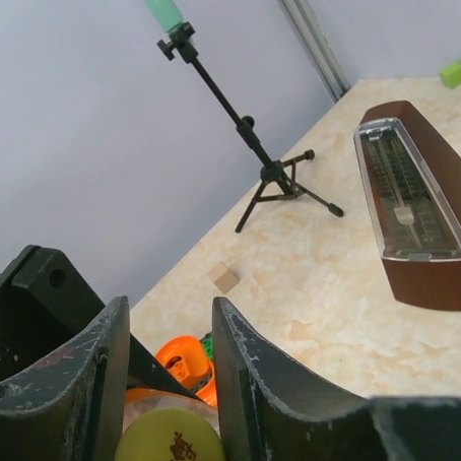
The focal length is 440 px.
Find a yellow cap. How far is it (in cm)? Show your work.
Location: (171, 449)
Endpoints: (117, 447), (221, 447)
Apparent span = 221 − 117 = 104 px
True span ≈ 2.6 cm
Depth = focal length × true span / apparent span = 440 × 2.6 / 104 = 11.0 cm
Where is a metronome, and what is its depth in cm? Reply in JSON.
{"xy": [440, 223], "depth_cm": 37.3}
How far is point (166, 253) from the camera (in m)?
0.849
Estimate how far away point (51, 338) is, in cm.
18.8
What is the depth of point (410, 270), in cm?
41.9
